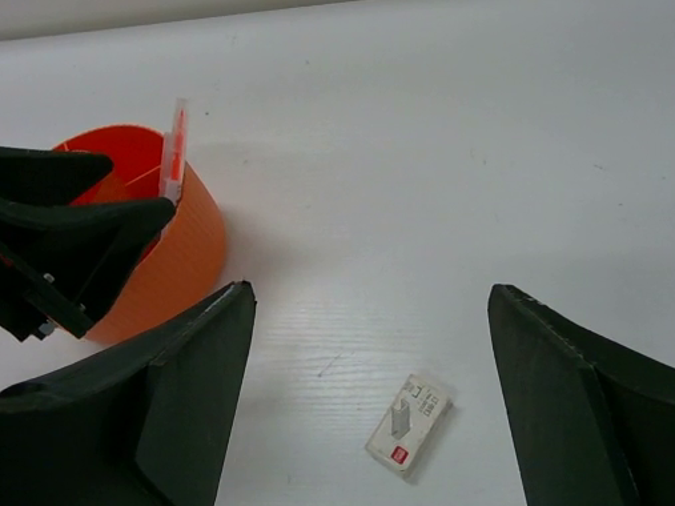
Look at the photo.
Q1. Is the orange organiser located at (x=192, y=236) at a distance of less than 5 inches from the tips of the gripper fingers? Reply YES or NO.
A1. NO

